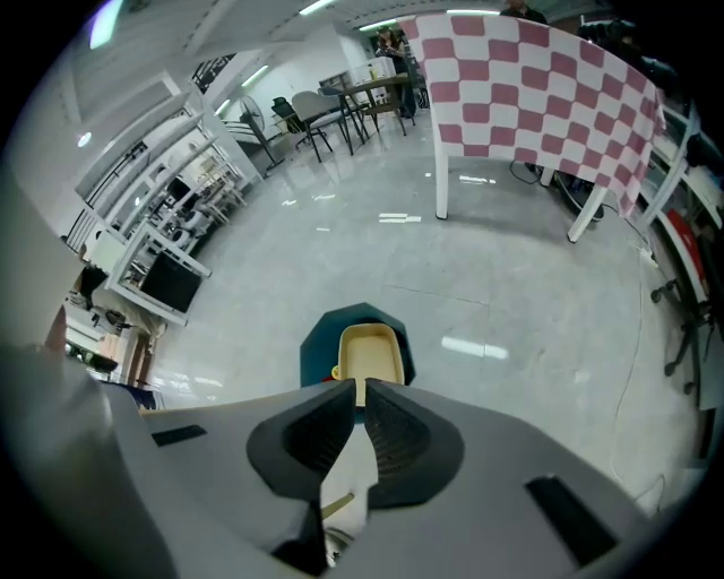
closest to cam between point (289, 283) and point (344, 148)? point (289, 283)
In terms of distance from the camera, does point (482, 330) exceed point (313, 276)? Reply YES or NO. NO
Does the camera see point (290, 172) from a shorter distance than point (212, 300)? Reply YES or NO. NO
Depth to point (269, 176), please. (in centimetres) 221.2cm
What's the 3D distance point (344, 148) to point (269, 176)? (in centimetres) 134.6cm
